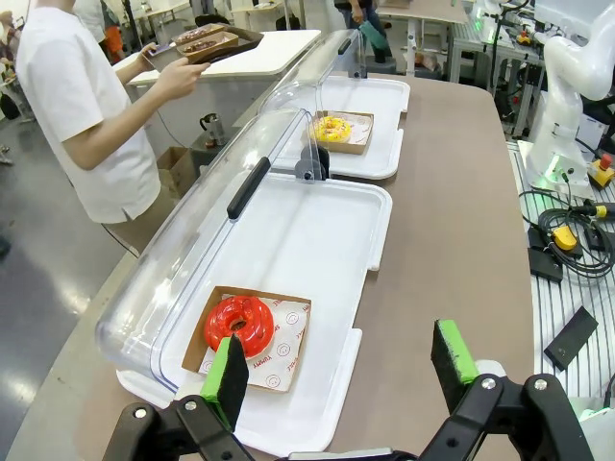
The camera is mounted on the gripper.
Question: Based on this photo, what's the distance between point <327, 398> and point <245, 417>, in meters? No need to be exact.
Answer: roughly 0.10 meters

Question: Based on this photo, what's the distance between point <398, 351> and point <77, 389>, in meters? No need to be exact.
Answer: roughly 1.46 meters

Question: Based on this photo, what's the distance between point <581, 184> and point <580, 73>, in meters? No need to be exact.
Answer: roughly 0.36 meters

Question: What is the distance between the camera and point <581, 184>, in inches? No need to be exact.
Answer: Its depth is about 31 inches.

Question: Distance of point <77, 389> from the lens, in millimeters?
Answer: I'd estimate 1196 millimeters.

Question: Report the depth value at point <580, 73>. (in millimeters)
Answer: 557 millimeters, roughly.

